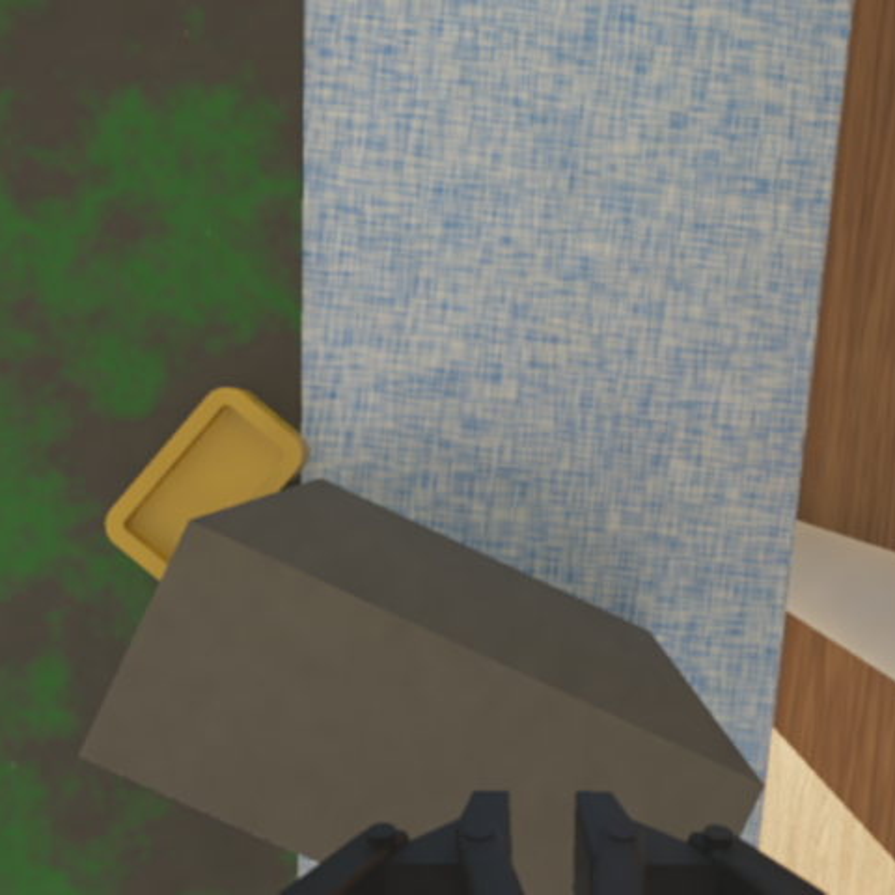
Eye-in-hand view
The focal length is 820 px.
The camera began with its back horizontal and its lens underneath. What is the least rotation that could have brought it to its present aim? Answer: 4°.
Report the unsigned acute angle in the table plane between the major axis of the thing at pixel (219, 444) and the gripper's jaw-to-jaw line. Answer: 51°.
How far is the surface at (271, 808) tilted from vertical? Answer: 90°.
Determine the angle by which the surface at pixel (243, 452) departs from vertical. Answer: 90°.
